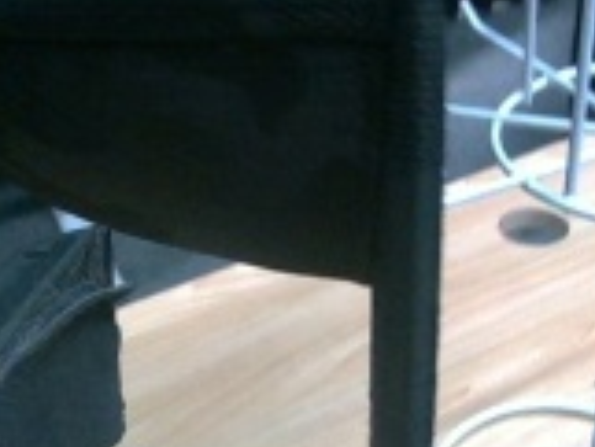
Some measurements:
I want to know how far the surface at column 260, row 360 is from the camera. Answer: 47.7 centimeters.
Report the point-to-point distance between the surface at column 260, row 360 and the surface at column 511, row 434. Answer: Best guess: 15.1 centimeters.
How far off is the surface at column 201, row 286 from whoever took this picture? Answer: The camera is 54.3 centimeters from the surface at column 201, row 286.
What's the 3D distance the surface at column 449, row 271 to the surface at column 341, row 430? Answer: approx 15.5 centimeters
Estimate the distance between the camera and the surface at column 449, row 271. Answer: Roughly 53.3 centimeters.
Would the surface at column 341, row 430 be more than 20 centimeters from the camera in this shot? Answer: Yes
